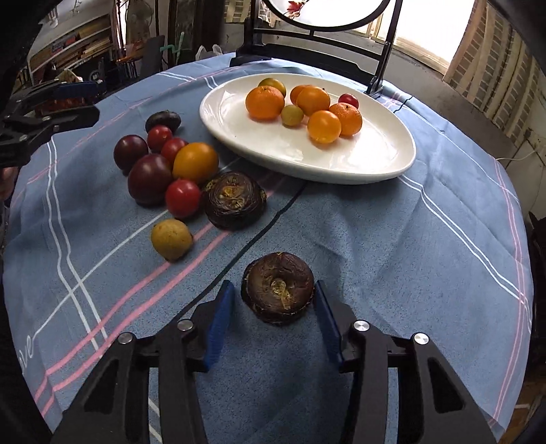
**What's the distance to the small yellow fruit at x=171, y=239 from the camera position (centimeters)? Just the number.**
11.7

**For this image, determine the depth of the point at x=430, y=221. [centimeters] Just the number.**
17.1

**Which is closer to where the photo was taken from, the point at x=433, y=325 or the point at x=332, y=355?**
point at x=332, y=355

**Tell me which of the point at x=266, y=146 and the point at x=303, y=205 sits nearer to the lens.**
point at x=303, y=205

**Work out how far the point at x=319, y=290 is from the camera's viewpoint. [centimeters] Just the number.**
10.7

